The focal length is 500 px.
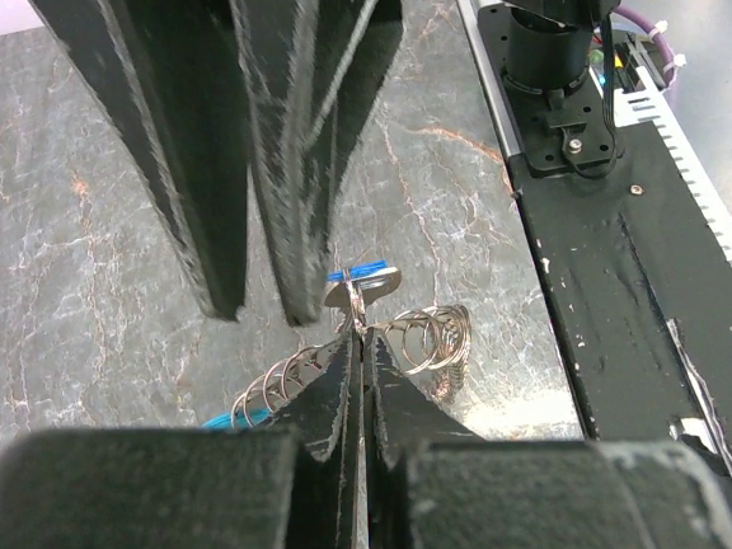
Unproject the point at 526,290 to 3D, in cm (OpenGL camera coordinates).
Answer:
(10.7, -1.1, -33.2)

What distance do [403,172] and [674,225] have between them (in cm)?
19.5

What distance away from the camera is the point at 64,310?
38.5 cm

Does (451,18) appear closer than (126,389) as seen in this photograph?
No

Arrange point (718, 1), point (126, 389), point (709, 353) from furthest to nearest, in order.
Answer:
point (718, 1)
point (126, 389)
point (709, 353)

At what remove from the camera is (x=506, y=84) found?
40.4 centimetres

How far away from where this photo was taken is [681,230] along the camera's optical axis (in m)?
0.329

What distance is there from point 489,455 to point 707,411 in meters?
0.311

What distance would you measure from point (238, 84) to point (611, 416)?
0.269 metres

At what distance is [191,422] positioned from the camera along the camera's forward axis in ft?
1.067

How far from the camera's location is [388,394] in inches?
3.79

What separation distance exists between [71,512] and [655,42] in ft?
1.651

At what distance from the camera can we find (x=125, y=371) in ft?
1.151

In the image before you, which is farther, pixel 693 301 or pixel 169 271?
pixel 169 271

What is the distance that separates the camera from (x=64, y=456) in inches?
1.27

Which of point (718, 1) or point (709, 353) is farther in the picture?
point (718, 1)

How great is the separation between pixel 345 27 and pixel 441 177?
31.2 cm

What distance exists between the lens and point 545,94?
1.272 feet

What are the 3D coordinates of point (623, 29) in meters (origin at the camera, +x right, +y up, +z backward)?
(0.223, 0.212, -0.428)

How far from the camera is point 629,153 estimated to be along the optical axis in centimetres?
36.5

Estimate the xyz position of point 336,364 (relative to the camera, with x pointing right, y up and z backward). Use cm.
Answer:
(-0.7, -2.1, -11.5)

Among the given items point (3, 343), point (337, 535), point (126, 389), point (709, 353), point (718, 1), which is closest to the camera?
point (337, 535)

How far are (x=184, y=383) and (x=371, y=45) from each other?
11.18 inches
